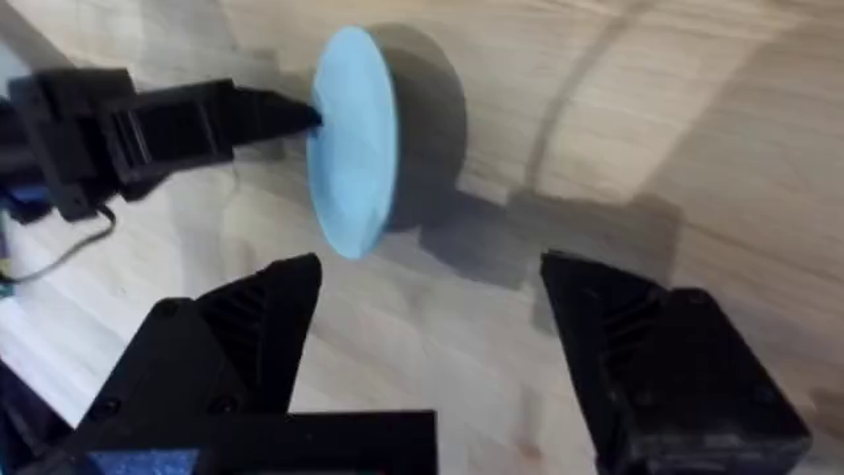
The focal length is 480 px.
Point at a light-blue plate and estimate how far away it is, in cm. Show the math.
Location: (352, 145)
Edge pixels: (352, 28), (352, 257)
Apparent size = 257 − 28 = 229 px
True size ≈ 11.0 cm
Depth = focal length × true size ÷ apparent size = 480 × 11.0 ÷ 229 = 23.1 cm
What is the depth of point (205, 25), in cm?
32.0
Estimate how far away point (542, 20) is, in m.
0.210
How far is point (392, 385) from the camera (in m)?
0.316
